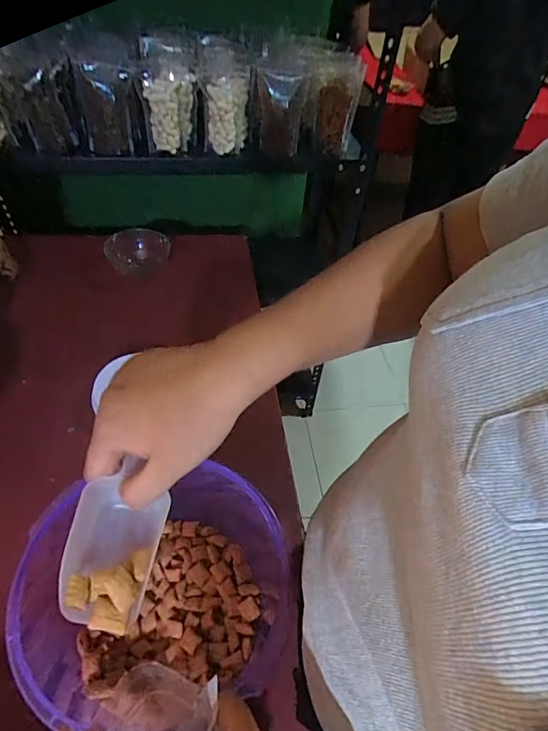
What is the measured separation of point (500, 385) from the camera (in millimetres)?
163

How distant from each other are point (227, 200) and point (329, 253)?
0.467m

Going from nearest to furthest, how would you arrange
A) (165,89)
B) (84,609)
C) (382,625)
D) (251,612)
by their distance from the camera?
1. (382,625)
2. (84,609)
3. (251,612)
4. (165,89)

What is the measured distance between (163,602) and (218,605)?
0.059 metres

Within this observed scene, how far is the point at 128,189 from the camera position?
100.0 centimetres

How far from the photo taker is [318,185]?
1087 mm

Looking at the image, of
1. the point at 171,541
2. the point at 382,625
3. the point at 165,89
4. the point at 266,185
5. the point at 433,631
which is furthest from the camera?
the point at 266,185

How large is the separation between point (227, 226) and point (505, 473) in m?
1.208

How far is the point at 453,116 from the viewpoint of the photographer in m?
1.486

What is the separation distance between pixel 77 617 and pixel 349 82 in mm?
963

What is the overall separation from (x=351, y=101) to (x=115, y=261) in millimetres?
575

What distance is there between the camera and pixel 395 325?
1.144 ft

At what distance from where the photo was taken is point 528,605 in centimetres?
12.7

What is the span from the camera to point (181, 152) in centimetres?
88.6

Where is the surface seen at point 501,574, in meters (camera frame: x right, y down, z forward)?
(0.071, 0.065, 0.135)

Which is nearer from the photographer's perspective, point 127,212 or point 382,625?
point 382,625

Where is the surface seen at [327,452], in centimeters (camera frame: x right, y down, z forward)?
(16.0, 26.0, 129.7)

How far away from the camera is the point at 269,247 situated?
1.378m

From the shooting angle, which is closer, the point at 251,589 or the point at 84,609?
the point at 84,609

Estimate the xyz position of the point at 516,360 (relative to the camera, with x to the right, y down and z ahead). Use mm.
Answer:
(91, -2, 163)

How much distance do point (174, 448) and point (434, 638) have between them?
0.169m

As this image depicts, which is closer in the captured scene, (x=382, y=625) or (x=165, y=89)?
(x=382, y=625)

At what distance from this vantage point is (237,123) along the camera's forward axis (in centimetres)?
88.9
